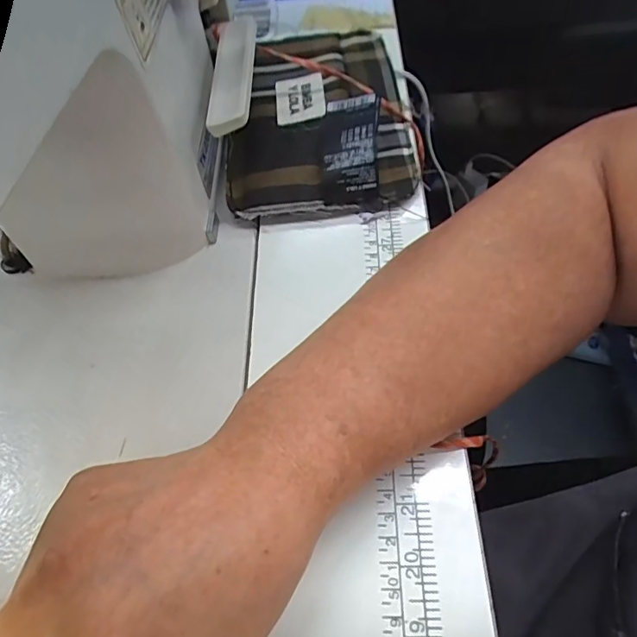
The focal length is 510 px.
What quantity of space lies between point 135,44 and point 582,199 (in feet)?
0.696

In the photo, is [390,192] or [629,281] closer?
[629,281]

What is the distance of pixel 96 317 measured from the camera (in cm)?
29.8

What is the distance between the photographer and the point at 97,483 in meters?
0.185

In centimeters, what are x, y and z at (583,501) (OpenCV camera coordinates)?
(19.3, 13.4, 37.2)

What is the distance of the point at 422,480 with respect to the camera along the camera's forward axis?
0.760 feet

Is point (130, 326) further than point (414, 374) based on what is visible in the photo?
Yes

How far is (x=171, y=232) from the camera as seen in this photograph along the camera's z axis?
0.299 metres

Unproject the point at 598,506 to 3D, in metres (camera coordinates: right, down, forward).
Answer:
(0.200, 0.134, 0.365)

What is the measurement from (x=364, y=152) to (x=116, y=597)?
0.262 m

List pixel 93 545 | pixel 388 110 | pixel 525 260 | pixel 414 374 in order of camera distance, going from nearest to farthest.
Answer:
pixel 93 545 → pixel 414 374 → pixel 525 260 → pixel 388 110

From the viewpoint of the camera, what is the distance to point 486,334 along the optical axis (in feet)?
0.712

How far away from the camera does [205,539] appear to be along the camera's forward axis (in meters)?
0.163

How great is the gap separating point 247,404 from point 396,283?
0.283ft

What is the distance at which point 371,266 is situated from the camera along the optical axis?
11.89 inches

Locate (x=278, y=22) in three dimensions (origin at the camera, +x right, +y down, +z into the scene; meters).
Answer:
(-0.036, -0.267, 0.460)

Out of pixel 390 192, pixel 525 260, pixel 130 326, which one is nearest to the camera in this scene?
pixel 525 260

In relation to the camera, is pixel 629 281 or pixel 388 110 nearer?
pixel 629 281

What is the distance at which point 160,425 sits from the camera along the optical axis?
0.260 meters

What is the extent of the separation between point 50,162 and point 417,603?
0.819ft

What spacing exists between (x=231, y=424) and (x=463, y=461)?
0.358 feet

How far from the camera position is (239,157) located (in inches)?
13.37

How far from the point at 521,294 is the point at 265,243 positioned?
6.28 inches
